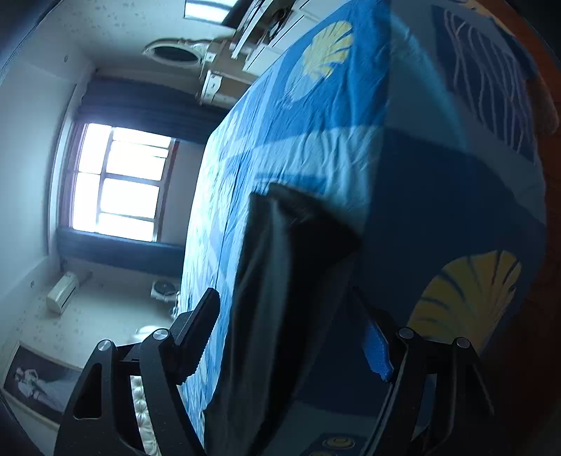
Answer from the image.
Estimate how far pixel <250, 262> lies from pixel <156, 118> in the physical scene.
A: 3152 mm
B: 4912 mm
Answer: A
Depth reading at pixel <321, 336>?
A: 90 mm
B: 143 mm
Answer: B
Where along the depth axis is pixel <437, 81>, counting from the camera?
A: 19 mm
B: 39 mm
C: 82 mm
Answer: C
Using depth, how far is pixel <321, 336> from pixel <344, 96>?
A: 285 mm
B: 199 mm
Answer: B
